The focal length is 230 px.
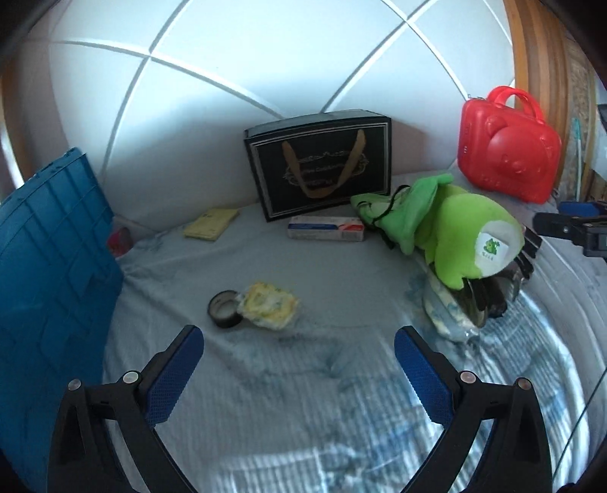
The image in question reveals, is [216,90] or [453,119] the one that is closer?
[216,90]

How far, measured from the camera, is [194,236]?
477 mm

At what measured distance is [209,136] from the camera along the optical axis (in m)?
0.438

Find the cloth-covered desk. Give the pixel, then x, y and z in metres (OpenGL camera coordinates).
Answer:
(304,417), at (0.005, -0.166, -0.206)

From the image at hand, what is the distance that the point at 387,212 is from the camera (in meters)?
0.319

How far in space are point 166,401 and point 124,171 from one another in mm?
589

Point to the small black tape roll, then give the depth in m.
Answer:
[225,314], 0.302 m

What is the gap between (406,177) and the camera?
1.772 feet

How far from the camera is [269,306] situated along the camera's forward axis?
30.1cm

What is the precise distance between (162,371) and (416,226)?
0.975ft

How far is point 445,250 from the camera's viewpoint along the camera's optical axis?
235 millimetres

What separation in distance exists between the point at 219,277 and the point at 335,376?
246 mm

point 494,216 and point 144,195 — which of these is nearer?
point 494,216

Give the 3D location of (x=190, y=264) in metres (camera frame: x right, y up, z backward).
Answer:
(-0.208, -0.010, -0.415)

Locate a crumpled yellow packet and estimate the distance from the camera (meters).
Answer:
(270, 310), 0.296 meters

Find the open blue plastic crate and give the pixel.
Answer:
[49, 266]

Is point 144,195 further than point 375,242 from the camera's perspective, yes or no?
Yes

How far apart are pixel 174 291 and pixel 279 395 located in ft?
0.860

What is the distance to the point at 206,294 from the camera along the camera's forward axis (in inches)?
13.94

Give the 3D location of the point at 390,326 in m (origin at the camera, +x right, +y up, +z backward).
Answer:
(0.114, -0.083, -0.268)

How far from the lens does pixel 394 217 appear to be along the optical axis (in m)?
0.303

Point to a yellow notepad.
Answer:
(211,224)

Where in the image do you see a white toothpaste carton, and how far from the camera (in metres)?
(326, 231), 0.395 metres
